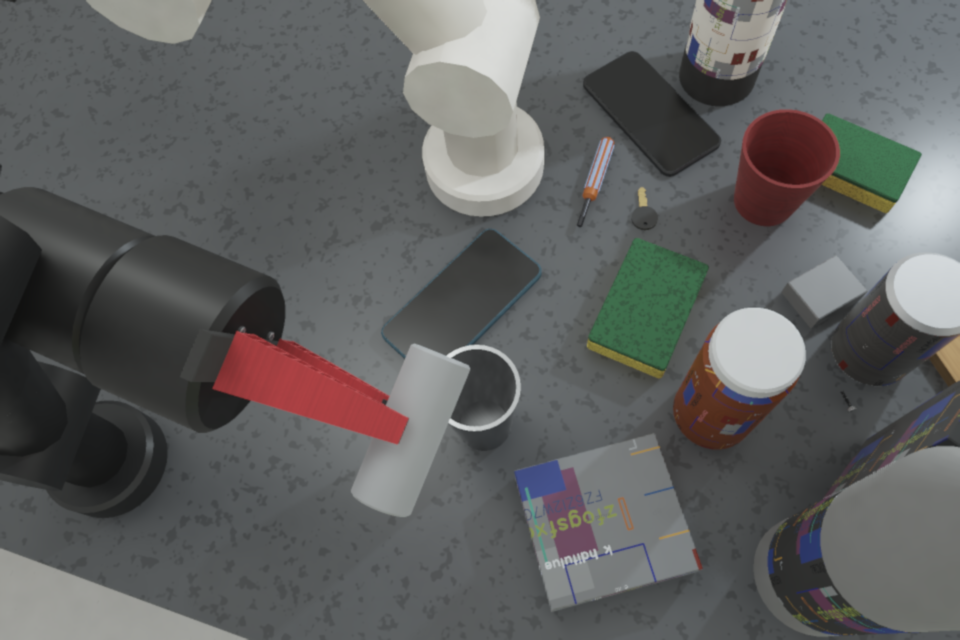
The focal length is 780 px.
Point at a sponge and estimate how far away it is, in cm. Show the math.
Pixel: (870, 165)
Edges: (847, 195), (873, 133)
Apparent size = √((873 - 847)² + (195 - 133)²) = 67 px
Actual size ≈ 6.4 cm
Depth = focal length · actual size / apparent size = 780 · 6.4 / 67 = 74.5 cm
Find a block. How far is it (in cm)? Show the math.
Pixel: (823, 291)
Edges: (794, 308), (852, 274)
Apparent size = √((852 - 794)² + (308 - 274)²) = 67 px
Actual size ≈ 5.7 cm
Depth = focal length · actual size / apparent size = 780 · 5.7 / 67 = 66.4 cm
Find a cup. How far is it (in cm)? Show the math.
Pixel: (784, 160)
Edges: (745, 132), (809, 195)
Apparent size = √((809 - 745)² + (195 - 132)²) = 90 px
Actual size ≈ 7.9 cm
Depth = focal length · actual size / apparent size = 780 · 7.9 / 90 = 68.5 cm
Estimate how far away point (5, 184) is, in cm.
79.5
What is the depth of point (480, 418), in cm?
66.0
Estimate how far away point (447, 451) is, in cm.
65.5
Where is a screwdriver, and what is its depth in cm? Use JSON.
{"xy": [596, 175], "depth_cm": 73.6}
